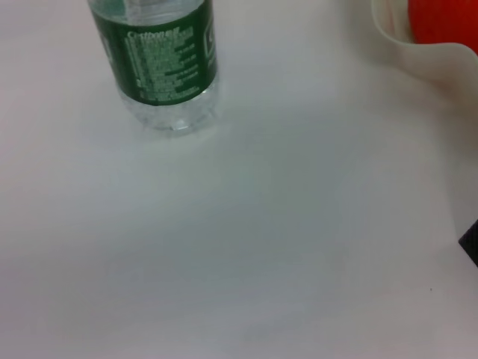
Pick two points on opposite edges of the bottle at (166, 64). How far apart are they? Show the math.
Real size ≈ 5.4 cm
Edges: (112, 69), (216, 61)
Size in the image = √((216 − 112)² + (69 − 61)²) = 104 px
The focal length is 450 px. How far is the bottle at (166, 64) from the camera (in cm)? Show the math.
Depth = focal length × real size ÷ size in the image = 450 × 5.4 ÷ 104 = 23.4 cm
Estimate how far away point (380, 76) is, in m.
0.29
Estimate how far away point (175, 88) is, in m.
0.23
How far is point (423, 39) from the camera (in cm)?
28.7
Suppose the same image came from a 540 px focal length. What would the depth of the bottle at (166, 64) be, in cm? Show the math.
Depth = focal length × real size ÷ size in the image = 540 × 5.4 ÷ 104 = 28.0 cm
